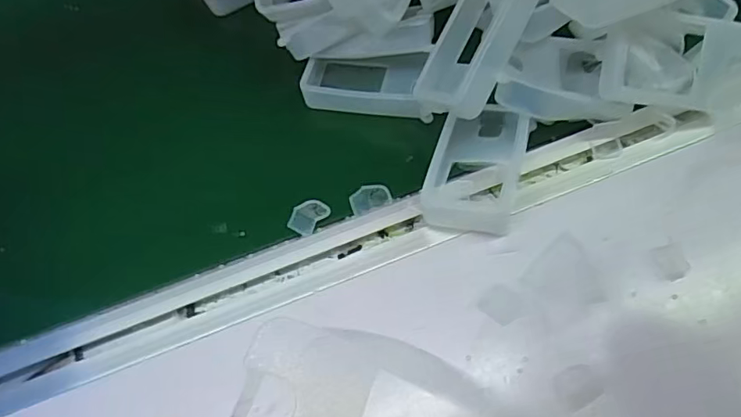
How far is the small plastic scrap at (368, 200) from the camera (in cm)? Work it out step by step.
Edge pixels: (350, 205), (389, 190)
Physical size ≈ 2.8 cm
Apparent size = √((389 − 350)² + (205 − 190)²) = 42 px
Focal length ≈ 530 px
Depth = focal length × physical size ÷ apparent size = 530 × 2.8 ÷ 42 = 35.3 cm
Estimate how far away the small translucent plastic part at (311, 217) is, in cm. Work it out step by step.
Edge pixels: (321, 201), (293, 231)
Physical size ≈ 2.7 cm
Apparent size = √((321 − 293)² + (231 − 201)²) = 41 px
Depth = focal length × physical size ÷ apparent size = 530 × 2.7 ÷ 41 = 34.9 cm
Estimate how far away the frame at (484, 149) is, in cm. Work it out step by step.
Edge pixels: (489, 105), (459, 231)
Physical size ≈ 8.3 cm
Apparent size = √((489 − 459)² + (231 − 105)²) = 130 px
Depth = focal length × physical size ÷ apparent size = 530 × 8.3 ÷ 130 = 33.8 cm
